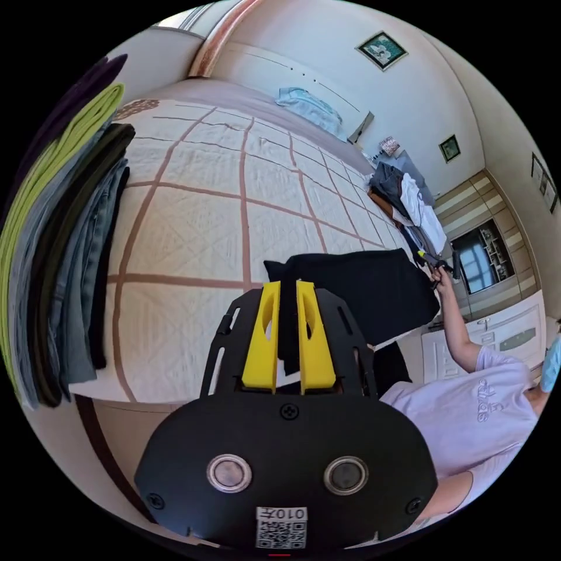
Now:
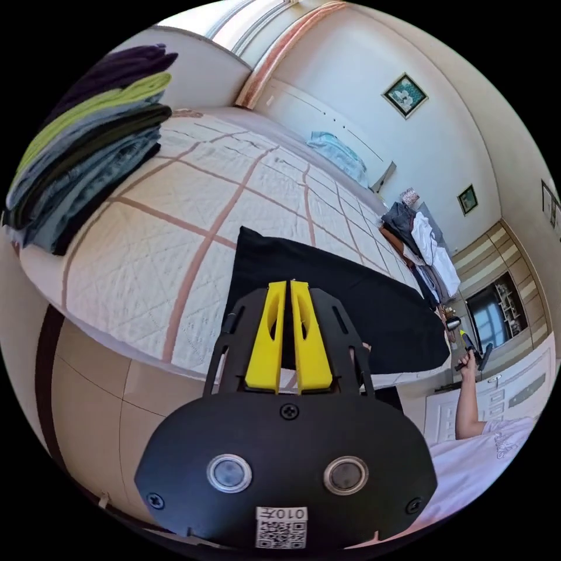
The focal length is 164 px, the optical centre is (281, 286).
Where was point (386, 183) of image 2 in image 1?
[364, 133]
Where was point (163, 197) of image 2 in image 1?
[175, 253]
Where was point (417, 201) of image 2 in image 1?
[397, 149]
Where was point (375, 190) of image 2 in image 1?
[353, 140]
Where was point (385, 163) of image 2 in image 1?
[362, 114]
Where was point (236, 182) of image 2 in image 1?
[235, 195]
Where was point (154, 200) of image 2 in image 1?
[169, 263]
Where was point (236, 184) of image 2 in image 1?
[237, 199]
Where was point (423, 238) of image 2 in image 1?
[411, 201]
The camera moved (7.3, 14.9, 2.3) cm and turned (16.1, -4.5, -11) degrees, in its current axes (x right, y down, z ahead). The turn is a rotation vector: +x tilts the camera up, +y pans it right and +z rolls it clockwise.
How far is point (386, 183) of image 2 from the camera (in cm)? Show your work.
Same point in image 1: (364, 133)
Lens distortion: too large to triangulate
Depth ≈ 194.9 cm
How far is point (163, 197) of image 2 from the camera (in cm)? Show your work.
Same point in image 1: (175, 253)
Lens distortion: too large to triangulate
Depth ≈ 22.9 cm
